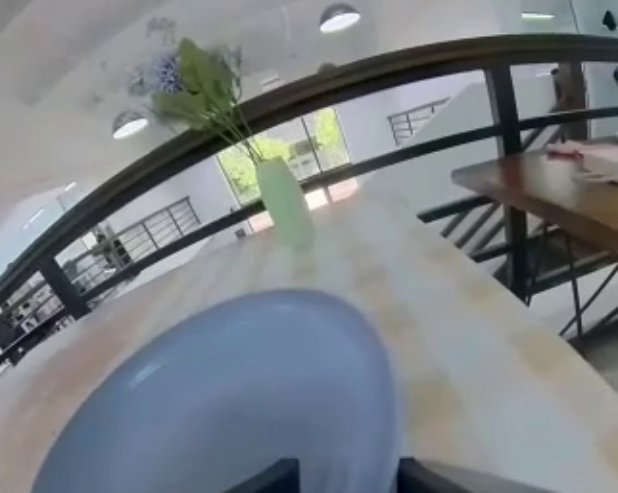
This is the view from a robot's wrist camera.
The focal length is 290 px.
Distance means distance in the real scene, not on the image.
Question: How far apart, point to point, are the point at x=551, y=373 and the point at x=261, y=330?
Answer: 163 millimetres

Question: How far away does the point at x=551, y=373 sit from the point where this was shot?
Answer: 98 millimetres

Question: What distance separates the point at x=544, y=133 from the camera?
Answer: 1953 millimetres

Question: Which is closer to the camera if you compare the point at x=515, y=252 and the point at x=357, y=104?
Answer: the point at x=515, y=252

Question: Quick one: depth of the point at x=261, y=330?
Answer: 175 millimetres

